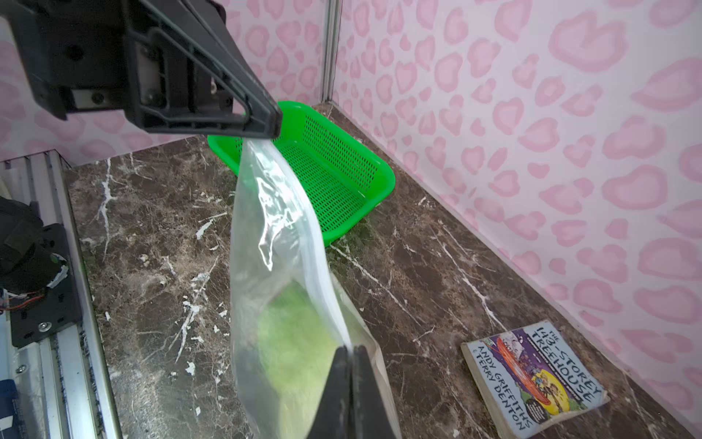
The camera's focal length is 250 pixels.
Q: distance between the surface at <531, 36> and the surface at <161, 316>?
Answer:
approximately 0.764m
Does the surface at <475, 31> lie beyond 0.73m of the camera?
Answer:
no
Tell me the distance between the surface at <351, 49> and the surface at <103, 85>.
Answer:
approximately 0.757m
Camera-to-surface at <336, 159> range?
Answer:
approximately 0.632m
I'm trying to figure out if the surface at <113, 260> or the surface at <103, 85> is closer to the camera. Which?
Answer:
the surface at <103, 85>
